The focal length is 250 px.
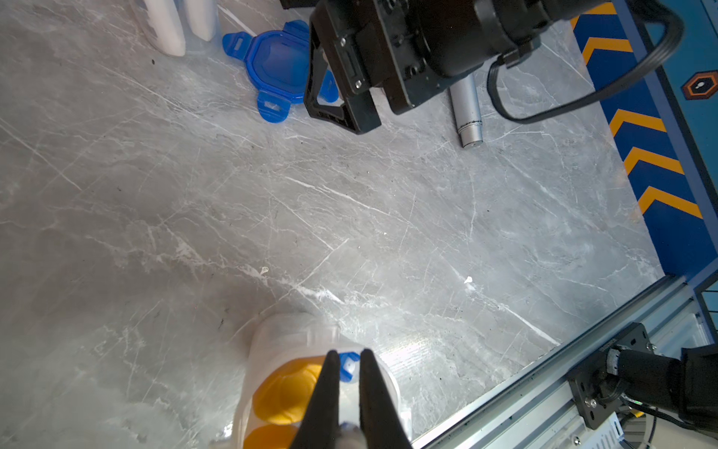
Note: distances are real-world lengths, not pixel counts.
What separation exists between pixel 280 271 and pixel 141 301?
0.11m

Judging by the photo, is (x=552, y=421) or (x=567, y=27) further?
(x=567, y=27)

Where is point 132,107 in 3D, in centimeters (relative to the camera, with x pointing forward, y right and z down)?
(22.7, -19.8, -9.6)

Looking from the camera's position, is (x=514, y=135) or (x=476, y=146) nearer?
(x=476, y=146)

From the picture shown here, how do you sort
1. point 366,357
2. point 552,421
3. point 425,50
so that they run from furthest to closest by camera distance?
1. point 552,421
2. point 425,50
3. point 366,357

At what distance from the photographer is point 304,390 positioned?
4.34 inches

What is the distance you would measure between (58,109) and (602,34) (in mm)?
910

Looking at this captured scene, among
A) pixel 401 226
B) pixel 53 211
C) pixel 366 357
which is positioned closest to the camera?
pixel 366 357

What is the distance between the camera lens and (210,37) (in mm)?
257

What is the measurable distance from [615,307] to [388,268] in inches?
16.70

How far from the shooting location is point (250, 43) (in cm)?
27.2

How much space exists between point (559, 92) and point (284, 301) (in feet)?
1.96

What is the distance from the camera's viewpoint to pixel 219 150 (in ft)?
0.81

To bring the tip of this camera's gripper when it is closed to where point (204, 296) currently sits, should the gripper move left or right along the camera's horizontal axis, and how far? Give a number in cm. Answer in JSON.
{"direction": "left", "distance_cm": 12.8}

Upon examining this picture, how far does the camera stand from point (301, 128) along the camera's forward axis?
0.917ft

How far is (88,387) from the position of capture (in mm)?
184

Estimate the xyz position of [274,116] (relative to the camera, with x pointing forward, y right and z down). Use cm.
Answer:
(26.6, -8.1, -10.3)

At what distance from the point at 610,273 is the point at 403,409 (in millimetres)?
431

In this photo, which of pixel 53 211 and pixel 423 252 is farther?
pixel 423 252

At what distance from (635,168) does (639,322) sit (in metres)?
0.32

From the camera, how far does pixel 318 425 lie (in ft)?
0.20

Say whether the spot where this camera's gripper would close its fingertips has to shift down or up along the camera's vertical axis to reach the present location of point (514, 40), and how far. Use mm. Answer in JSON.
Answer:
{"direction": "up", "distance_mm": 132}

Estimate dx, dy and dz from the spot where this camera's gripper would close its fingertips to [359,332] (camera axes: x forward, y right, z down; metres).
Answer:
(0.165, 0.009, 0.058)

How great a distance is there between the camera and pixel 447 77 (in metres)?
0.15

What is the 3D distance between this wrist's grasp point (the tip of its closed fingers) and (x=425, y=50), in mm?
153

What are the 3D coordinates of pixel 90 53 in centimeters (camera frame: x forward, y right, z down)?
(22.3, -23.2, -14.0)

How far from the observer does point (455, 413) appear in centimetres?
28.1
